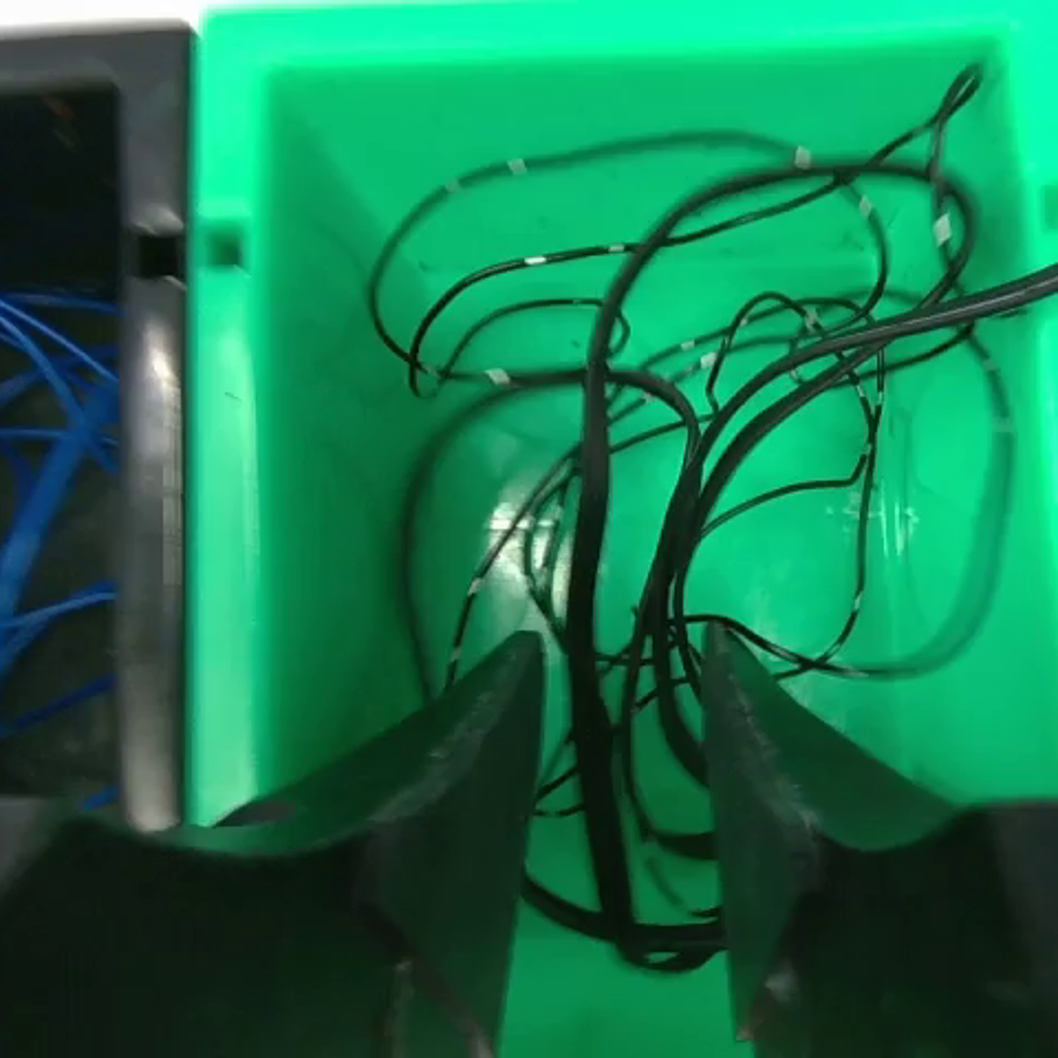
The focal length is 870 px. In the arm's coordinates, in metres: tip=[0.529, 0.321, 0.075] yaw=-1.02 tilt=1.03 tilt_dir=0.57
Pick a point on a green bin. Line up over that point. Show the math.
Green bin: at (336, 115)
Where the gripper would land: (631, 651)
Error right in the picture ≈ -0.038 m
Error up in the picture ≈ 0.075 m
Picture right, in the arm's axes = (cos(yaw), sin(yaw)) = (cos(-1.02), sin(-1.02)) = (0.523, -0.852)
Picture up, in the arm's axes = (-sin(yaw), cos(yaw)) = (0.852, 0.523)
Move = error right × picture right + error up × picture up = -0.038 × (0.523, -0.852) + 0.075 × (0.852, 0.523) = (0.044, 0.072) m
New position = tip + move = (0.529, 0.321) + (0.044, 0.072) = (0.573, 0.393) m
Length of the move = √(0.044² + 0.072²) = 0.084 m
Lined up to begin with (within 0.02 m)? 0.084 ≥ 0.02, so no
